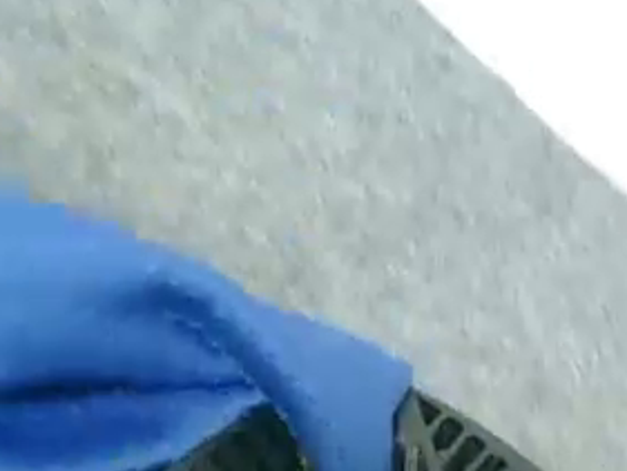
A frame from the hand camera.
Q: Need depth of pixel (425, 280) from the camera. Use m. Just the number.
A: 0.475
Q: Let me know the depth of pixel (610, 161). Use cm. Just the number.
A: 56.2
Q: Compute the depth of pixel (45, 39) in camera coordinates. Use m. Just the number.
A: 0.440
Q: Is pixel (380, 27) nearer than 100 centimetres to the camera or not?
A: Yes.
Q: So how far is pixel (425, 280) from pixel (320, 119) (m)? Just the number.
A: 0.093
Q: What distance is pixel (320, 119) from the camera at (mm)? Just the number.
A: 490
